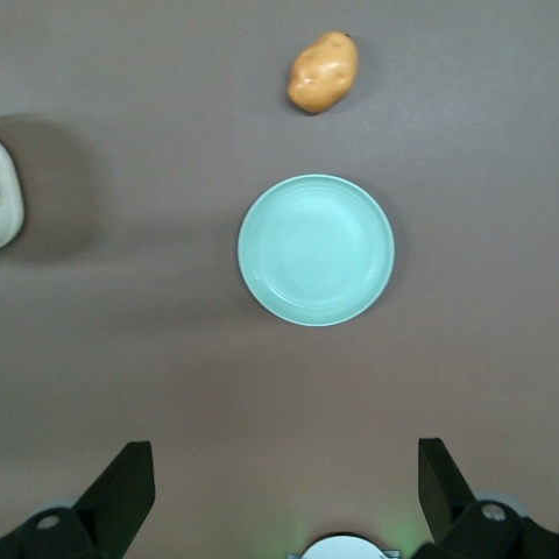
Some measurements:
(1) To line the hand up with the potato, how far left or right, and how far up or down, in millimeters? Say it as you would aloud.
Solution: Right: fifteen millimetres / up: two hundred thirty-nine millimetres
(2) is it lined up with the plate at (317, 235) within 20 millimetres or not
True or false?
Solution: False
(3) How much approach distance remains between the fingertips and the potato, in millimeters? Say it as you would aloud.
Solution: Three hundred seventy-two millimetres
